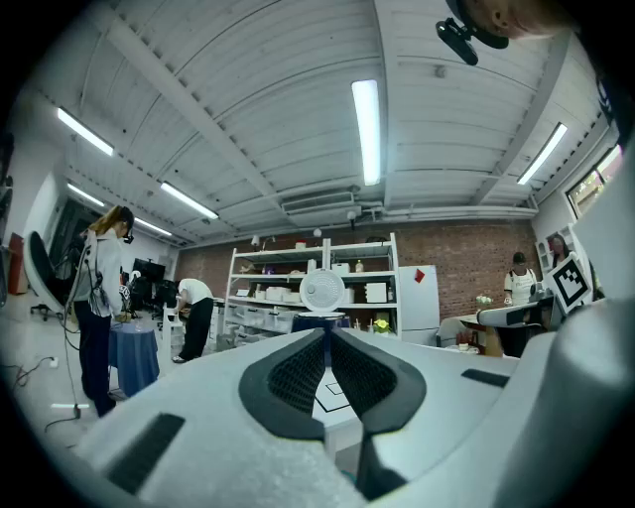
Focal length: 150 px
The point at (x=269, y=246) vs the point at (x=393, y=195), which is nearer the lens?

the point at (x=393, y=195)

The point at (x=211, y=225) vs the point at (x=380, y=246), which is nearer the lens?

the point at (x=380, y=246)

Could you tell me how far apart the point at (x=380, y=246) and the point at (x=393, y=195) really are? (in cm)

118 cm

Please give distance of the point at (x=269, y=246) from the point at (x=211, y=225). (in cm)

208 cm

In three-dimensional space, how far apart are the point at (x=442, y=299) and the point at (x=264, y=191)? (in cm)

346 cm

